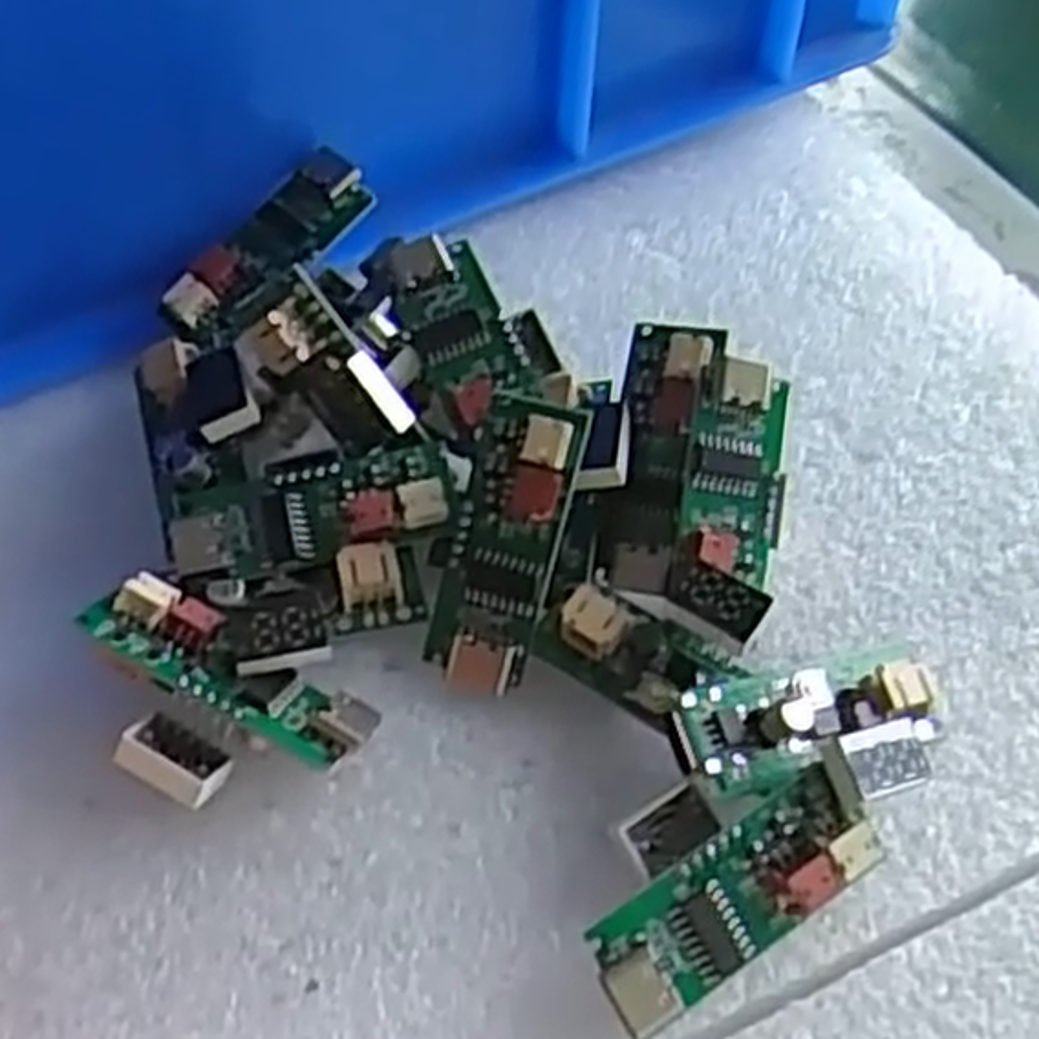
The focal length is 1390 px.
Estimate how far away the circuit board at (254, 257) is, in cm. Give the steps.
Edges: (176, 333), (357, 167)
True size ~ 4.0 cm
Size in the image = sqrt((357 - 176)**2 + (333 - 167)**2) = 246 px
Distance = focal length * true size / size in the image = 1390 * 4.0 / 246 = 22.6 cm
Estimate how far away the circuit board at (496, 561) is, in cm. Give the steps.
Edges: (542, 398), (469, 691)
True size ~ 4.1 cm
Size in the image = sqrt((542 - 469)**2 + (691 - 398)**2) = 302 px
Distance = focal length * true size / size in the image = 1390 * 4.1 / 302 = 18.9 cm
